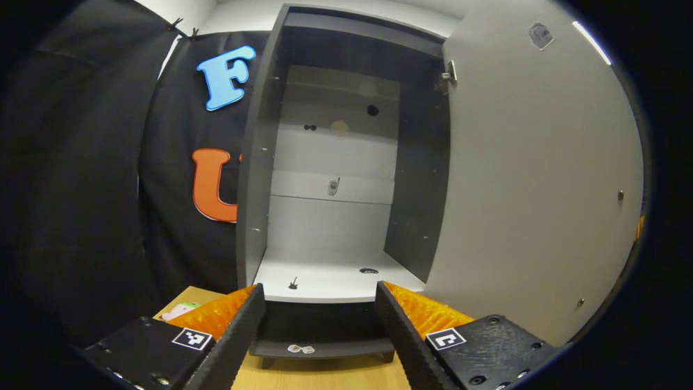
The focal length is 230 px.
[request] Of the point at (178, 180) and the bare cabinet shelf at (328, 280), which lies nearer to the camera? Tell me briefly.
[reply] The bare cabinet shelf at (328, 280) is in front.
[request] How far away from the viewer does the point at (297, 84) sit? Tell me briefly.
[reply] I'd say 0.515 m.
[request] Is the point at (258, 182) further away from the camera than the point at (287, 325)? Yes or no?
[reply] no
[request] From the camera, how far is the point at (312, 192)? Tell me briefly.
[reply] Somewhere near 0.549 m.
